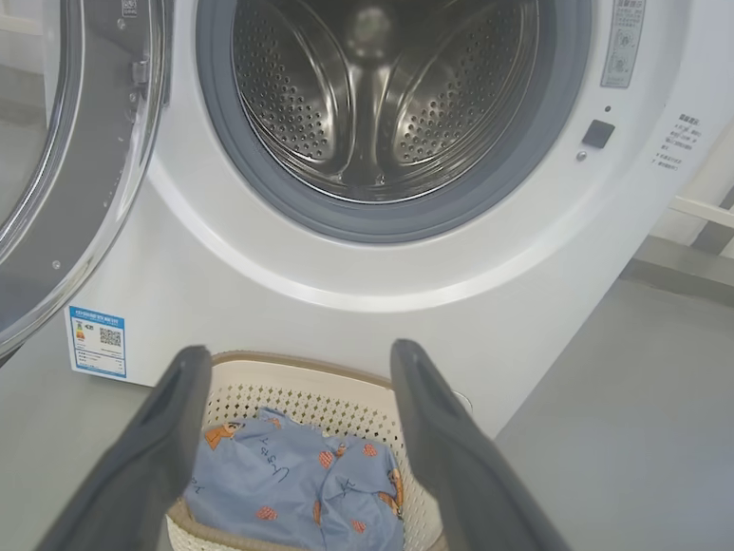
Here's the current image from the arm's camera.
which farther the spot at (564, 70) or the spot at (616, 425)	The spot at (616, 425).
distance from camera to the spot at (589, 543)	61.3 cm.
the spot at (113, 358) depth (from camera)	53.8 cm.
depth reading for the spot at (650, 455)	79.8 cm.
the spot at (564, 70) distance from the spot at (500, 358)	30.6 cm.
farther object (the spot at (500, 358) | the spot at (662, 135))	The spot at (500, 358).
